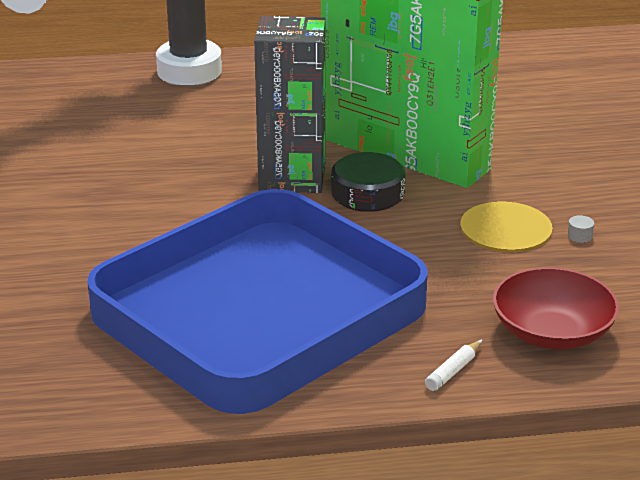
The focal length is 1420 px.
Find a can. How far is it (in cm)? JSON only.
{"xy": [368, 181], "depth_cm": 159.4}
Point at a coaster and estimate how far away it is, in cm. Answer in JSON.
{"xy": [506, 227], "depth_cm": 157.0}
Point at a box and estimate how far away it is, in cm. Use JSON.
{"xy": [290, 102], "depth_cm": 158.1}
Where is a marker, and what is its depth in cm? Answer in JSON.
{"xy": [451, 366], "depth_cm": 134.0}
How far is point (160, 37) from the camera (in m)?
4.15
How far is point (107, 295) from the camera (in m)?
1.39
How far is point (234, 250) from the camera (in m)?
1.53
